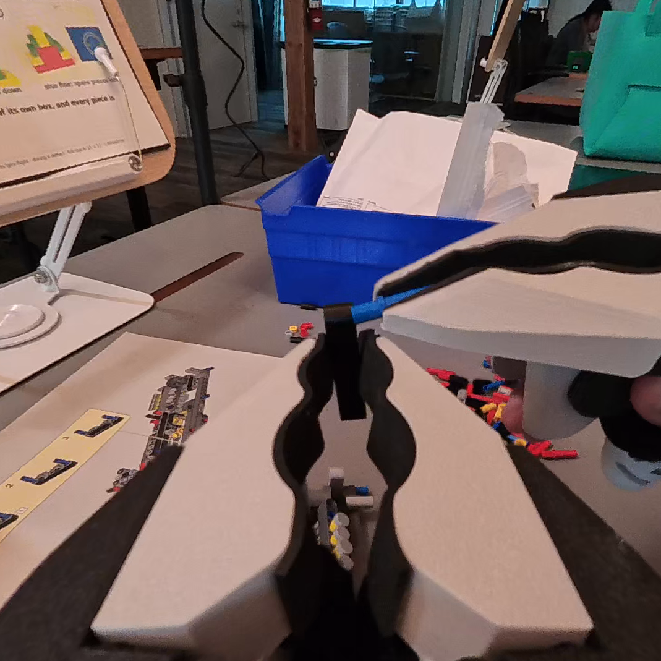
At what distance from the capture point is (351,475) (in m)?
0.305

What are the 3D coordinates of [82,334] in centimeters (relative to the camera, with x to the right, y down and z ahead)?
(-22.0, 1.0, 46.1)

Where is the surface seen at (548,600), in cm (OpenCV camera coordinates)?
(3.0, 3.7, 6.2)

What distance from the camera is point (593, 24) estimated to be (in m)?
4.032

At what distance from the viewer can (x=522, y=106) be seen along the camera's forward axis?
2806 millimetres

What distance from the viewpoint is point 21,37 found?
0.400 metres

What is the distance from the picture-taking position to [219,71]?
17.982ft

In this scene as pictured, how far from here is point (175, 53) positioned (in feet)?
7.151

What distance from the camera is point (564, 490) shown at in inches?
3.20

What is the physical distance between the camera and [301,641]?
7.95 inches

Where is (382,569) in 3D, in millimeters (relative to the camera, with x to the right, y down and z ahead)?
(8, 38, 73)

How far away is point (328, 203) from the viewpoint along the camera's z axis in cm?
58.5
